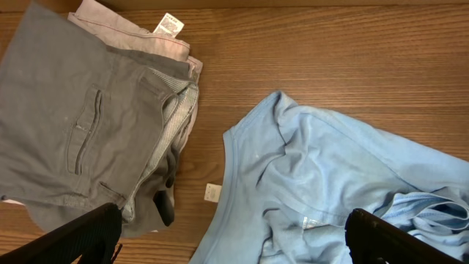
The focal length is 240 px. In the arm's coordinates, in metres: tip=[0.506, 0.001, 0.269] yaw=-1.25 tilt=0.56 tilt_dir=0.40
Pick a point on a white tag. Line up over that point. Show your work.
White tag: pixel (170, 26)
Going straight down, the gripper lands at: (243, 173)
Error right in the picture ≈ -0.123 m
Error up in the picture ≈ 0.239 m
Picture right, in the arm's axes = (cos(yaw), sin(yaw)) = (cos(-1.25), sin(-1.25)) = (0.315, -0.949)
Picture up, in the arm's axes = (-sin(yaw), cos(yaw)) = (0.949, 0.315)
Move = error right · picture right + error up · picture up = -0.123 · (0.315, -0.949) + 0.239 · (0.949, 0.315) = (0.188, 0.192) m
Goal = tip + move = (0.506, 0.001) + (0.188, 0.192) = (0.694, 0.193) m
Distance to move = √(0.188² + 0.192²) = 0.269 m
Lined up before the move (within 0.02 m)? 0.269 ≥ 0.02, so no
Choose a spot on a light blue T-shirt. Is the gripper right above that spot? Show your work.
Light blue T-shirt: pixel (316, 166)
Going straight down, the gripper lands at: (243, 173)
Error right in the picture ≈ 0.108 m
Error up in the picture ≈ 0.012 m
Picture right, in the arm's axes = (cos(yaw), sin(yaw)) = (cos(-1.25), sin(-1.25)) = (0.315, -0.949)
Picture up, in the arm's axes = (-sin(yaw), cos(yaw)) = (0.949, 0.315)
Move = error right · picture right + error up · picture up = 0.108 · (0.315, -0.949) + 0.012 · (0.949, 0.315) = (0.045, -0.099) m
Goal = tip + move = (0.506, 0.001) + (0.045, -0.099) = (0.551, -0.098) m
Distance to move = √(0.045² + (-0.099)²) = 0.109 m
Lined up (within 0.02 m)? 0.109 ≥ 0.02, so no
